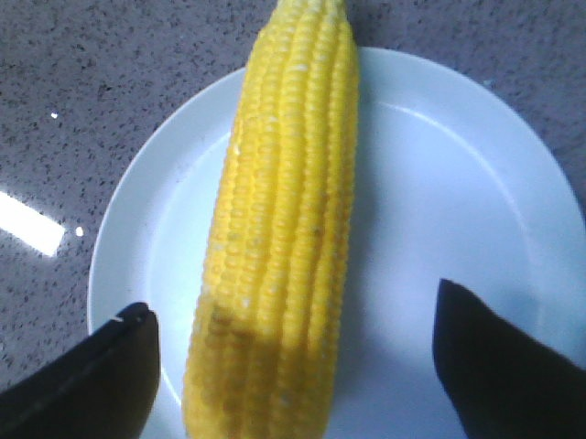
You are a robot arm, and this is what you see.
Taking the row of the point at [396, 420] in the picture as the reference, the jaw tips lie above it.
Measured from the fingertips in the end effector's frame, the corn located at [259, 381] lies 0.5 inches to the left, 0.8 inches down and 0.2 inches forward.
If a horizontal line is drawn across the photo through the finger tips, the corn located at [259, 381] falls below it.
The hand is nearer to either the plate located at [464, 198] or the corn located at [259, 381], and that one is the corn.
